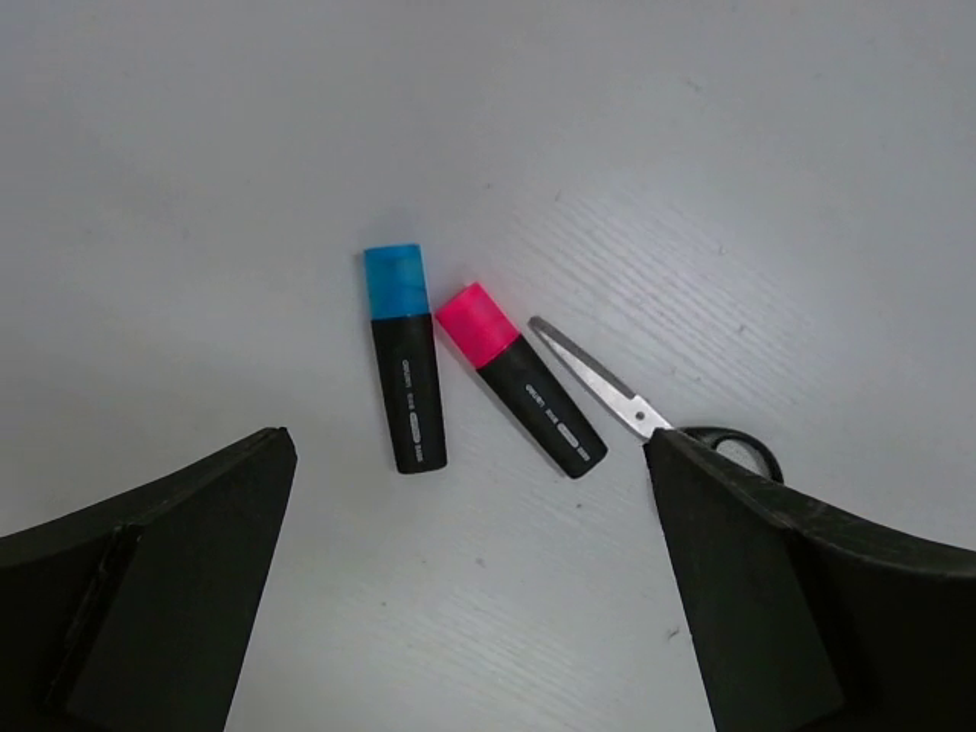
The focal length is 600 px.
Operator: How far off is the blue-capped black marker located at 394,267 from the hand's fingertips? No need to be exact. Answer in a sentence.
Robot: The separation between the fingertips and the blue-capped black marker located at 394,267 measures 13 cm.
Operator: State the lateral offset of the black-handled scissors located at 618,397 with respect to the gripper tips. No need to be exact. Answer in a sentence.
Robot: The left-right offset of the black-handled scissors located at 618,397 with respect to the end effector is 7 cm to the right.
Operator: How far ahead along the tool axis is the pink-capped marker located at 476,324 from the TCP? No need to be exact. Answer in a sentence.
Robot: For the fingertips to be even with the pink-capped marker located at 476,324, the arm must advance 10 cm.
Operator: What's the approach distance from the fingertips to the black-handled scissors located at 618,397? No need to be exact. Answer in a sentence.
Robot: The approach depth from the fingertips to the black-handled scissors located at 618,397 is about 9 cm.
